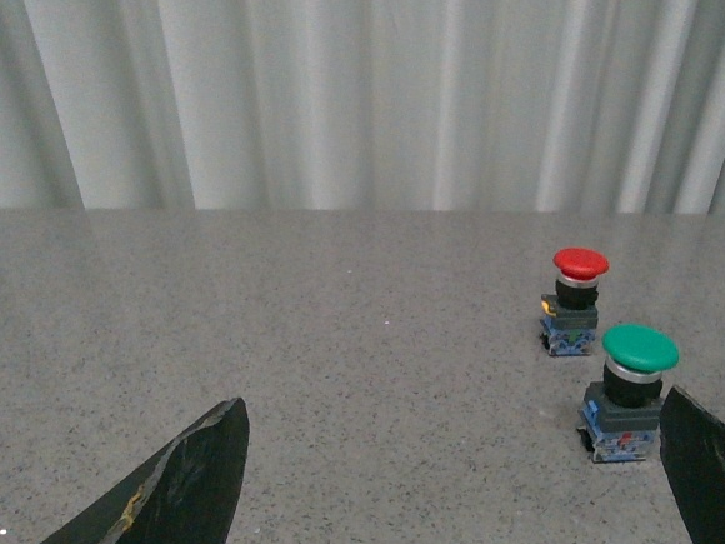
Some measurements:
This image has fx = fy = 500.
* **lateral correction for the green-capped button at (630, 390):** right
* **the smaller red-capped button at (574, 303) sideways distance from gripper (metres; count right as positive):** +0.116
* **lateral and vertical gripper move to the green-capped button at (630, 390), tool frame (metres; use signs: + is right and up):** [+0.113, -0.105]
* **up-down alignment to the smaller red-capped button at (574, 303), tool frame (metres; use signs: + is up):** -0.111
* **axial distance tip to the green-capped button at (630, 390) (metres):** 0.128
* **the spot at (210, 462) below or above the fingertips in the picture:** below
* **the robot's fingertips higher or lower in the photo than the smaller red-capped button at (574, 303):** lower
